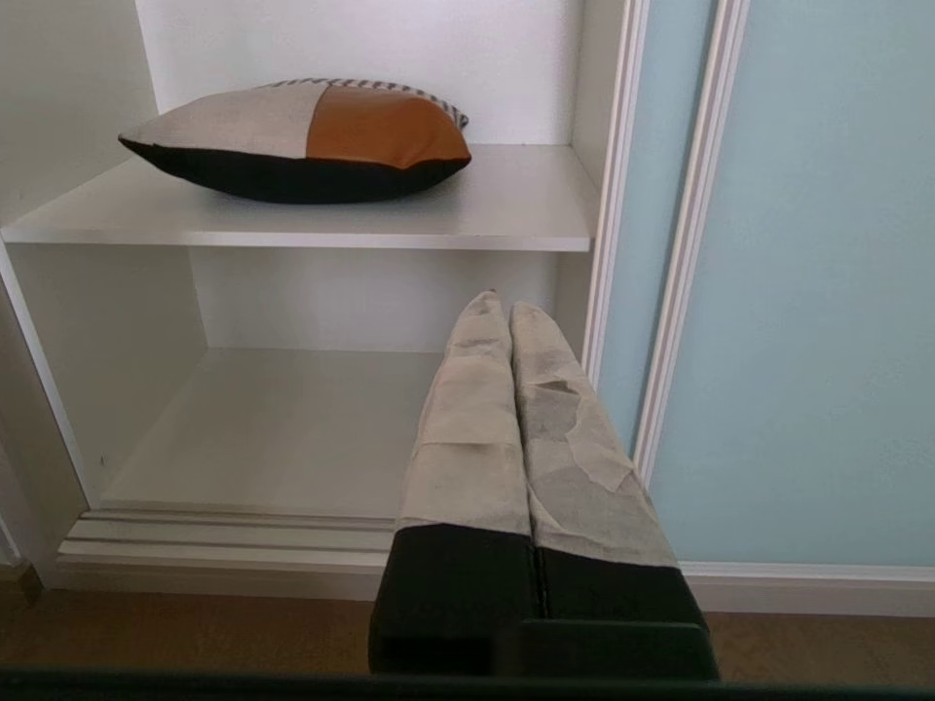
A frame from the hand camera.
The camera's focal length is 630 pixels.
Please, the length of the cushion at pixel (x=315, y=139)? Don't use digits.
thirty-nine centimetres
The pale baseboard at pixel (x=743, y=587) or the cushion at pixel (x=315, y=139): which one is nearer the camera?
the cushion
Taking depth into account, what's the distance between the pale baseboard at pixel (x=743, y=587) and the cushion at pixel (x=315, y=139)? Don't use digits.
eighty-five centimetres
